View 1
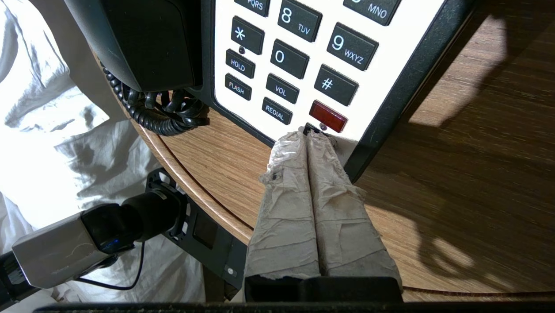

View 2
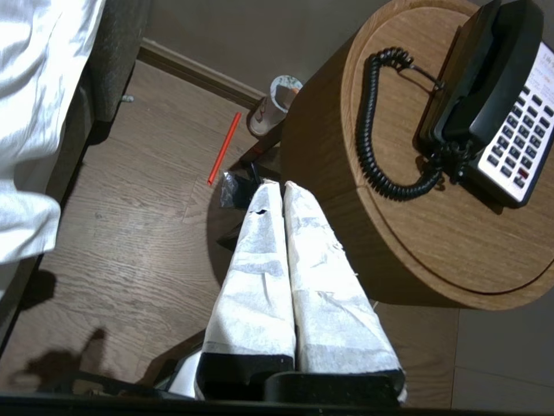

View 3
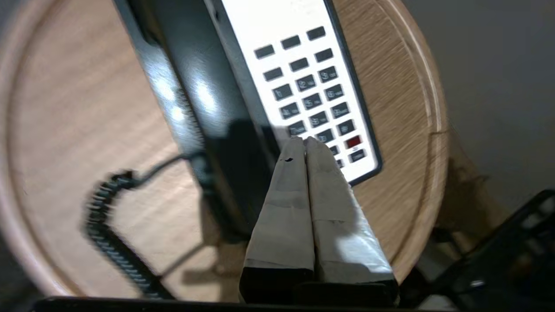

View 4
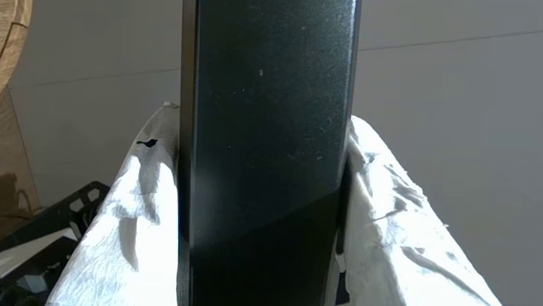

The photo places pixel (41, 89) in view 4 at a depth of 108.4cm.
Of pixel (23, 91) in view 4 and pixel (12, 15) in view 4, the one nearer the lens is pixel (12, 15) in view 4.
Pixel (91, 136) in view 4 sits 108.8cm from the camera.
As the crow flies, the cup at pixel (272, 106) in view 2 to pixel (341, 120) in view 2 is 53.3cm.
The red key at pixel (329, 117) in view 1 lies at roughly 10.9cm from the camera.
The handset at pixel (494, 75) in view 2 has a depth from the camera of 42.5cm.
